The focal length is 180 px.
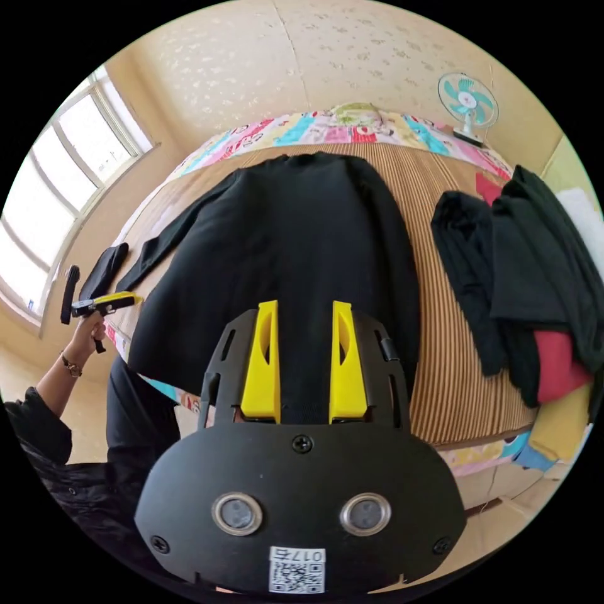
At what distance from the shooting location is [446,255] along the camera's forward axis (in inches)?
9.88

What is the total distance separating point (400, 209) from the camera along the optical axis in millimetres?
326

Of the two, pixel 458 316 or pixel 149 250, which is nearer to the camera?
pixel 458 316

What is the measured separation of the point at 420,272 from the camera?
0.876 feet

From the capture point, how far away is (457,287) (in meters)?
0.233

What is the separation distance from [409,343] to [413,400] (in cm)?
8.1

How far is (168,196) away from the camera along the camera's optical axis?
66.4cm

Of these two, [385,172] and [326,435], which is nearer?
[326,435]

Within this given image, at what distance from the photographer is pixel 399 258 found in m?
0.266

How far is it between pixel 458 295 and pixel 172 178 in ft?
5.210

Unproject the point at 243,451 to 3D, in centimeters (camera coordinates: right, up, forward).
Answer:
(-1.8, -4.3, 4.2)

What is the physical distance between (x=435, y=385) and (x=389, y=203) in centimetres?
36.0

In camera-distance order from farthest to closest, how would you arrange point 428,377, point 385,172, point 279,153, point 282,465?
point 279,153
point 385,172
point 428,377
point 282,465

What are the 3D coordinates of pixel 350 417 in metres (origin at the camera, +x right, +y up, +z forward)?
(0.019, -0.042, 0.059)

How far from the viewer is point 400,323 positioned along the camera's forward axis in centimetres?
23.1

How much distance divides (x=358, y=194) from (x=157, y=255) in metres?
0.582

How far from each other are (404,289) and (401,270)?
0.033m

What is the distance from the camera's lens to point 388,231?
28.7 centimetres

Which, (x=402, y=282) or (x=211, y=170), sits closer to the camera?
(x=402, y=282)

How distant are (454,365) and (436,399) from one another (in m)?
0.059

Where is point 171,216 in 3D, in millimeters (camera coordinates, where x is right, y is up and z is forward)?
(-533, 373, 541)

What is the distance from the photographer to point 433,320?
0.235 m

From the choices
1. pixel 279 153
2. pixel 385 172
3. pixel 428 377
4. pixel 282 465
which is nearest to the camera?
pixel 282 465
